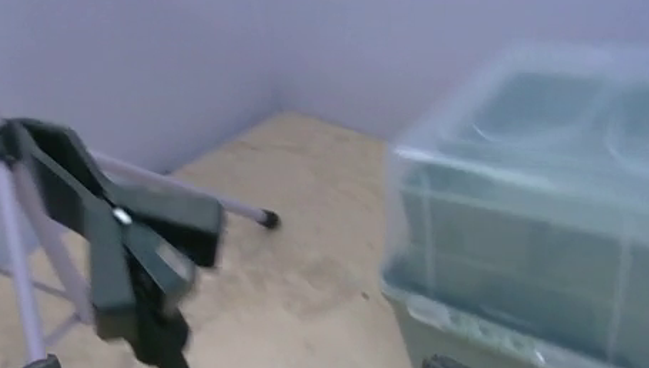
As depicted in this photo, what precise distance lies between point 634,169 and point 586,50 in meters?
0.161

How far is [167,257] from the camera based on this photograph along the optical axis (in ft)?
0.597

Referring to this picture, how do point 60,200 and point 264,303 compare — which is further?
point 264,303

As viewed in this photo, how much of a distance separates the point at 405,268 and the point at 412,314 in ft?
0.107

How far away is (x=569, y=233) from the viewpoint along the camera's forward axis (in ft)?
1.100

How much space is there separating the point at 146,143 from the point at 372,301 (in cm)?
44.1

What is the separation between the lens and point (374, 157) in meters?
0.808

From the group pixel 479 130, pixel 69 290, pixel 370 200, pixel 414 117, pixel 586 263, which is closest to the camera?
pixel 586 263

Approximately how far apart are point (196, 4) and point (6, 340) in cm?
50.5

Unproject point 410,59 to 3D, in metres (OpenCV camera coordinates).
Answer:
(0.096, -0.144, 0.747)

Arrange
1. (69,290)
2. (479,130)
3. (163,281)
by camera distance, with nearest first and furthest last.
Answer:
(163,281) → (479,130) → (69,290)

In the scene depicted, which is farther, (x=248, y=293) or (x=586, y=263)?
(x=248, y=293)

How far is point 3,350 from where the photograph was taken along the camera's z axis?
0.605 meters

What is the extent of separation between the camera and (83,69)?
773mm

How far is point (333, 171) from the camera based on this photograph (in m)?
0.797

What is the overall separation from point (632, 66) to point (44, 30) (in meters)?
0.626

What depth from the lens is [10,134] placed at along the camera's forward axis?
0.451m

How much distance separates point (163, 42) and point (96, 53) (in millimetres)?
98

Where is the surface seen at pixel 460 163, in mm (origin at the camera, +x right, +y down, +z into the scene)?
(76, -11, 369)

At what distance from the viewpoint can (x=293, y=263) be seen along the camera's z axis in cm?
65.3

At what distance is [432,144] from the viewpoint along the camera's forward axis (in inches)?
15.39

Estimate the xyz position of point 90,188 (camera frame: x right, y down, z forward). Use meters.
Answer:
(-0.075, 0.001, 0.190)
